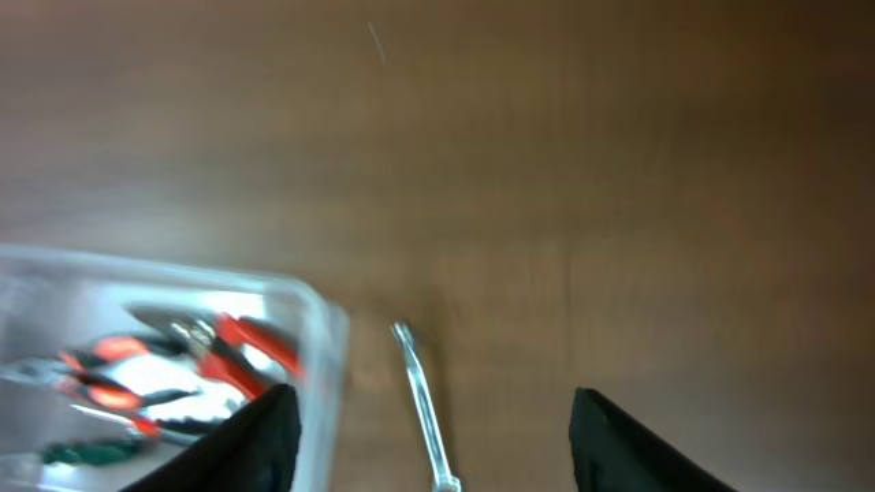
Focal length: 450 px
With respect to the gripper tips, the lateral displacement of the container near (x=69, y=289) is 11 inches left.
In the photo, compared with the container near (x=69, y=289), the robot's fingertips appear lower.
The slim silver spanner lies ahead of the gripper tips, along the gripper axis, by 7 inches.
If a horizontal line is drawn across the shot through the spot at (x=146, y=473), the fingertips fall above it.
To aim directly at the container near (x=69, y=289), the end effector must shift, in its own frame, down.
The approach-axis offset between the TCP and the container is 9 inches.
